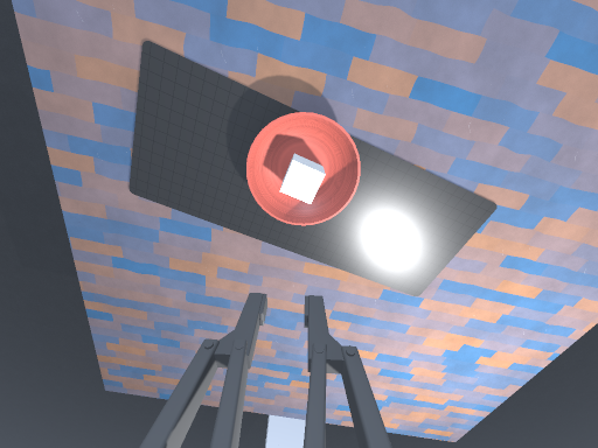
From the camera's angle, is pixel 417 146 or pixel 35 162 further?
pixel 35 162

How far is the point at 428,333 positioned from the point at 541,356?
0.912 feet

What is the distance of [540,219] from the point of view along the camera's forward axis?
0.372 metres

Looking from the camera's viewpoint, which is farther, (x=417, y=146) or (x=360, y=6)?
(x=417, y=146)

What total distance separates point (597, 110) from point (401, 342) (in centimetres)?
48.5

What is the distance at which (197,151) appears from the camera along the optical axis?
0.331m

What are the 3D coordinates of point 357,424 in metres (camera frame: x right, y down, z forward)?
(0.023, 0.079, 0.092)

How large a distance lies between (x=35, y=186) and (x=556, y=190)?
1.855m

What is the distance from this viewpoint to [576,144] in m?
0.320

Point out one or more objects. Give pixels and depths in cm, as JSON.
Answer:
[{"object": "block", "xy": [303, 179], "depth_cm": 29.7}, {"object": "bowl", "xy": [311, 146], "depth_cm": 32.1}]

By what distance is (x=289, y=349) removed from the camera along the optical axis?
1.735ft

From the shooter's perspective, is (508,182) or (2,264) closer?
(508,182)

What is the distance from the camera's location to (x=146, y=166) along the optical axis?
0.343 meters

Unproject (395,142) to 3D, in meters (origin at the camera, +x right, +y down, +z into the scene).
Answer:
(0.134, -0.113, 0.324)

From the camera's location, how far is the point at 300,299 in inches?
18.07

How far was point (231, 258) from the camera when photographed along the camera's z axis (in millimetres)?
418

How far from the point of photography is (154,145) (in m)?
0.329

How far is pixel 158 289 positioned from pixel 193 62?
39.6cm
